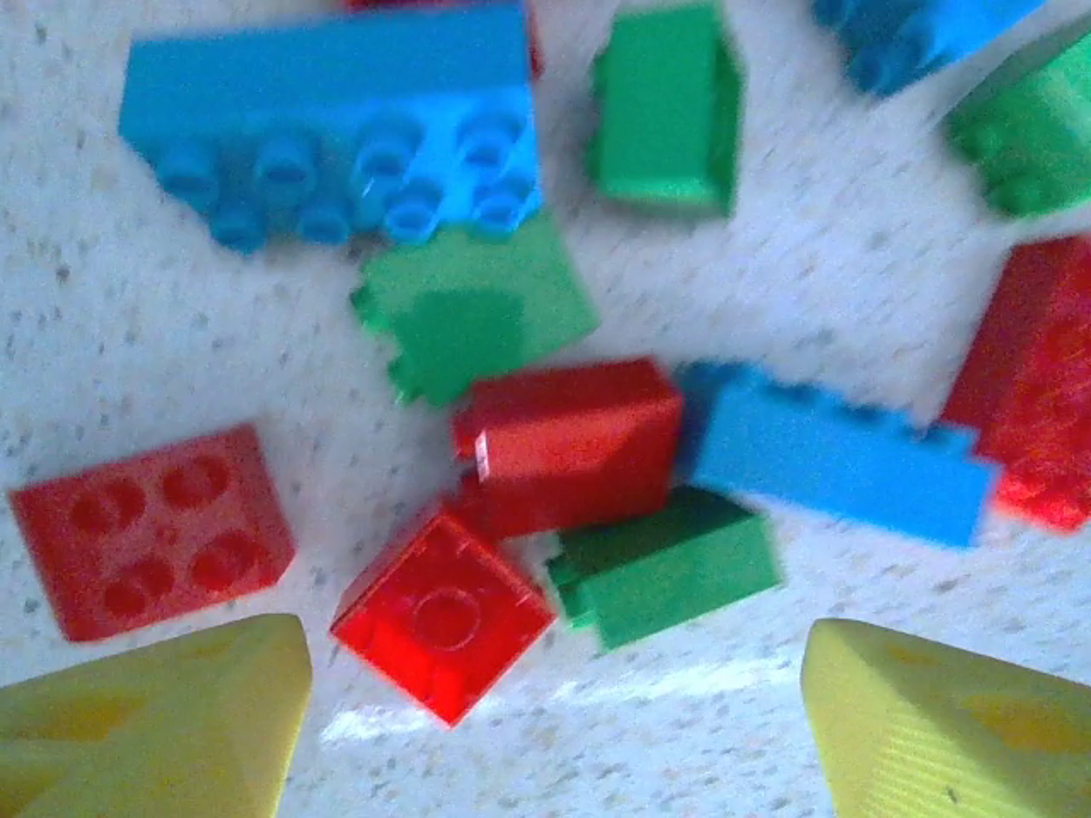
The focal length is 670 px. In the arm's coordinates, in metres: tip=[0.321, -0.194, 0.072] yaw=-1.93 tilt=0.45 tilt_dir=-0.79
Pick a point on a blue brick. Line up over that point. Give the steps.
Blue brick: pixel (377, 120)
Going straight down, the gripper lands at: (519, 572)
Gap right in the image ≈ -0.024 m
Gap up in the image ≈ 0.076 m
Image right, in the arm's axes = (cos(yaw), sin(yaw)) = (cos(-1.93), sin(-1.93)) = (-0.352, -0.936)
Image up, in the arm's axes = (-sin(yaw), cos(yaw)) = (0.936, -0.352)
Move = gap right × image right + gap up × image up = -0.024 × (-0.352, -0.936) + 0.076 × (0.936, -0.352) = (0.080, -0.004) m
New position = tip + move = (0.321, -0.194) + (0.080, -0.004) = (0.401, -0.198) m
Length of the move = √(0.080² + (-0.004)²) = 0.080 m
Lined up to begin with (within 0.02 m)? 0.080 ≥ 0.02, so no
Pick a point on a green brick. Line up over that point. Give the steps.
Green brick: pixel (638, 578)
Going straight down, the gripper lands at: (519, 572)
Gap right in the image ≈ 0.022 m
Gap up in the image ≈ 0.000 m
Image right, in the arm's axes = (cos(yaw), sin(yaw)) = (cos(-1.93), sin(-1.93)) = (-0.352, -0.936)
Image up, in the arm's axes = (-sin(yaw), cos(yaw)) = (0.936, -0.352)
Move = gap right × image right + gap up × image up = 0.022 × (-0.352, -0.936) + 0.000 × (0.936, -0.352) = (-0.008, -0.021) m
New position = tip + move = (0.321, -0.194) + (-0.008, -0.021) = (0.313, -0.215) m
Length of the move = √((-0.008)² + (-0.021)²) = 0.022 m
Lined up to begin with (within 0.02 m)? 0.022 ≥ 0.02, so no
